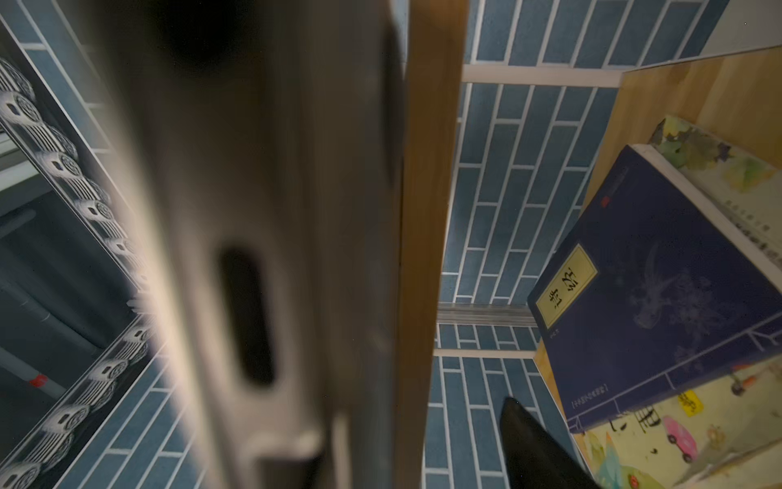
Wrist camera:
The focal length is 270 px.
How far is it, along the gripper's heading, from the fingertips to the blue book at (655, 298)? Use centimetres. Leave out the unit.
8.3
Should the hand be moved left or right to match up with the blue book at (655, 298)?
right
